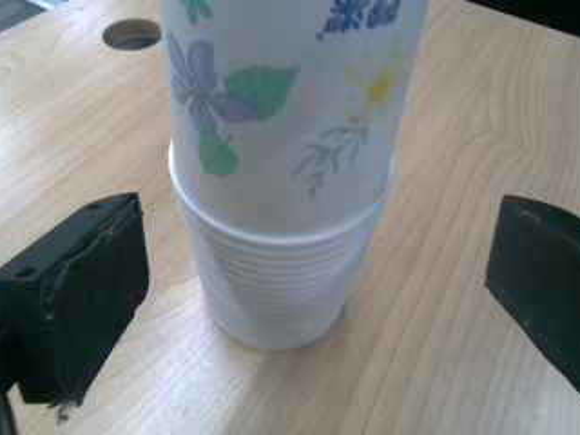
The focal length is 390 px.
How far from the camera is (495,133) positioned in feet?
0.947

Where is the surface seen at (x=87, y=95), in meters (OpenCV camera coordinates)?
(-0.146, -0.088, 0.284)

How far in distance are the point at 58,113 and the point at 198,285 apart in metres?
0.169

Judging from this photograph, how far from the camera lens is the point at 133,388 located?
0.174 metres

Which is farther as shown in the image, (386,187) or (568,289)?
(386,187)

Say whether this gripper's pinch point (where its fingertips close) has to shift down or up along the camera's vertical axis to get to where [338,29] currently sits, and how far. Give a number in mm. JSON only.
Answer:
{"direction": "up", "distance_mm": 34}

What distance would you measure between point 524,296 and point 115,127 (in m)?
0.261

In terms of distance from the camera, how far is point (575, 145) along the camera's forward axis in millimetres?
286

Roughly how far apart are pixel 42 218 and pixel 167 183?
0.071 m

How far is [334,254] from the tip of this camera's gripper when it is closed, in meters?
0.013

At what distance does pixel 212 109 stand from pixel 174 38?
0.049ft

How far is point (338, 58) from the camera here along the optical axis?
70 millimetres

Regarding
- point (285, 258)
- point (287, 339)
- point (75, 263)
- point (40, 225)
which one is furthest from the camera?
point (40, 225)

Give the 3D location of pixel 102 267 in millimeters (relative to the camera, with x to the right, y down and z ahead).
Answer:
(-38, 10, 79)

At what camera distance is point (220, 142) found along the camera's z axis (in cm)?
8.8

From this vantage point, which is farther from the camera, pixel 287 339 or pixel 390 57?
pixel 287 339

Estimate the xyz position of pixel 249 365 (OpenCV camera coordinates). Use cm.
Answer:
(-1.9, 6.9, 18.3)

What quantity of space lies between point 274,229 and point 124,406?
12.3 centimetres

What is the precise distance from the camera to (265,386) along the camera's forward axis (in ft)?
0.584

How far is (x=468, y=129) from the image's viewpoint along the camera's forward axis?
0.289 m

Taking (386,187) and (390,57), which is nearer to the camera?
(390,57)

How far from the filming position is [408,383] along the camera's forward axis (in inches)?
7.18

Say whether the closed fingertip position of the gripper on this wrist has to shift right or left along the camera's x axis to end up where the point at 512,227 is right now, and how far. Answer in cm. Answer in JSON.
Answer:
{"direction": "right", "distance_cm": 3.9}

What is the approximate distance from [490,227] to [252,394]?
168mm

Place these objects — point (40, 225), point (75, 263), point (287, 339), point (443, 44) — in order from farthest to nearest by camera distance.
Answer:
point (443, 44), point (40, 225), point (287, 339), point (75, 263)

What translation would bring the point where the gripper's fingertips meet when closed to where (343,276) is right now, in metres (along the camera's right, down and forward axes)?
(0.008, 0.019, 0.030)

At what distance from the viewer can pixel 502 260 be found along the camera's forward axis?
90 millimetres
